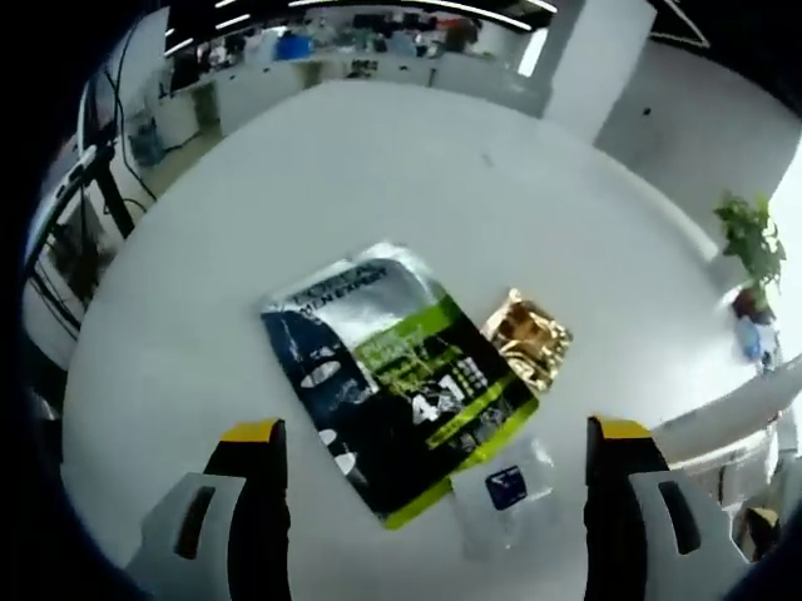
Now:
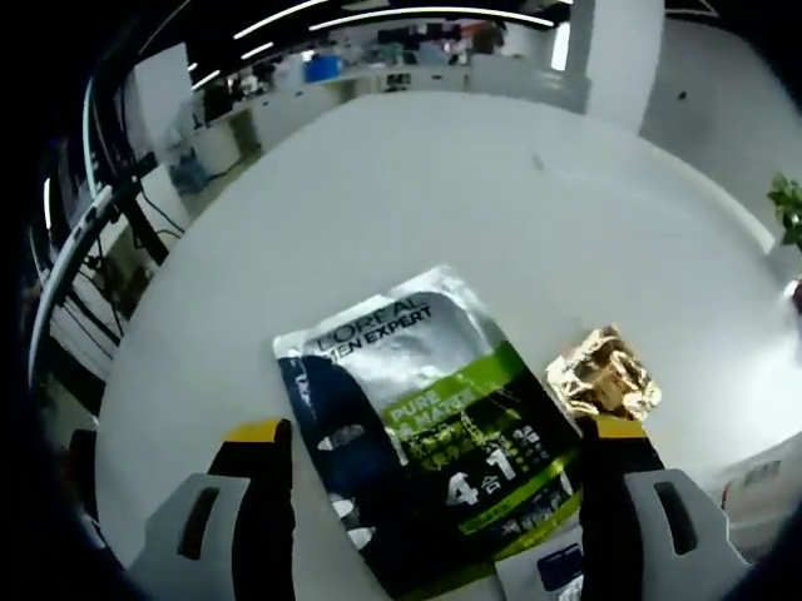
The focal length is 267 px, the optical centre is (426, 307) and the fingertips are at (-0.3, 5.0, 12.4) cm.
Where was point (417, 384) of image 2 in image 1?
[380, 327]
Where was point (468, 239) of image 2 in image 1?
[417, 218]
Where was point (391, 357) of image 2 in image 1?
[358, 307]
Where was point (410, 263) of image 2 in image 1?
[369, 235]
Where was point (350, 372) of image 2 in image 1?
[324, 320]
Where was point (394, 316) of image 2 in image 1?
[357, 276]
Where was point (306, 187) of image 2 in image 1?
[278, 165]
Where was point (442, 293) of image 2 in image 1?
[395, 259]
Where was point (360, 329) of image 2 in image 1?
[330, 287]
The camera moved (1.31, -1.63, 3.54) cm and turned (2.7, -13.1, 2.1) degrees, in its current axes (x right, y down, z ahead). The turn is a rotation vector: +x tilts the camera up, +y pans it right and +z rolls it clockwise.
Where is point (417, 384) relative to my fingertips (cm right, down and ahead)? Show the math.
In image 1: (380, 327)
Lens distortion: small
Corrected for the turn = (380, 327) rotated by (-2.7, 13.1, -2.1) degrees = (442, 340)
Shift in y = 340 − 384 = -44 px
Pixels from centre = 340 − 307 = 33 px
Depth = (focal length × move down − pixels from centre × move ahead) / shift = (267 × (-1.63) − 33 × 3.54) / (-44) = (-435.21 − 116.82) / (-44) = -552.03 / (-44) = 12.5 cm
Right of the camera = (x − centre x) × depth / focal length = (417 − 426) × 12.5 / 267 = -0.4 cm
Down from the camera = (y − centre y) × depth / focal length = (384 − 307) × 12.5 / 267 = 3.6 cm
From the fingertips = (right, down, depth) − fingertips = (-0.4, 3.6, 12.5) − (-0.3, 5.0, 12.4) = (-0.1, -1.4, 0.1) cm
Is that point where the fingertips would close? maybe
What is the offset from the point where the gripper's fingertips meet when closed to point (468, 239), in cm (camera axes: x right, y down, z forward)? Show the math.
In image 1: (417, 218)
Lens distortion: too large to triangulate
Depth by eye ≈ 18.9 cm
Right of the camera ≈ 3.0 cm
Down from the camera ≈ -5.0 cm
From the fingertips = (right, down, depth) − fingertips = (3.0, -5.0, 18.9) − (-0.3, 5.0, 12.4) = (3.3, -10.0, 6.5) cm
Is that point where the fingertips would close? no
